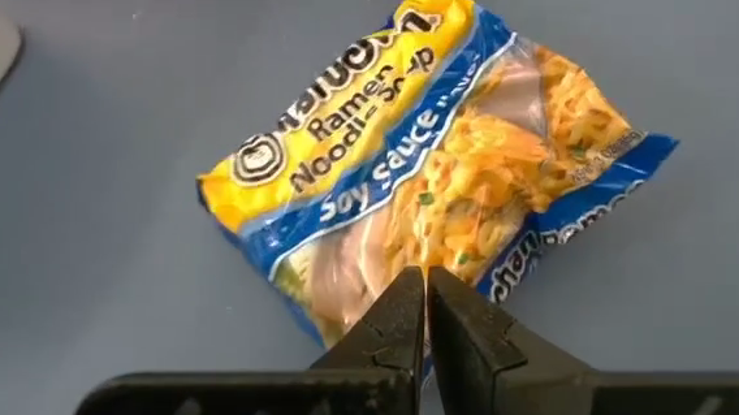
Prompt: Could you estimate how far the surface at (x=612, y=0) is from the camera? Tell me briefly.
Response: Somewhere near 178 millimeters.

Prompt: Give me the depth of the blue-yellow packet at (x=436, y=168). Tell me briefly.
Response: About 124 millimeters from the camera.

Prompt: the surface at (x=698, y=121) further than 100 millimeters from cam
Response: yes

Prompt: Compare the surface at (x=638, y=106) with the surface at (x=416, y=172): which one is closer to the camera? Tell me briefly.
Response: That would be the surface at (x=416, y=172).

Prompt: Determine the distance from the blue-yellow packet at (x=436, y=168) to the surface at (x=698, y=121). Tell me briefly.
Response: Somewhere around 110 millimeters.

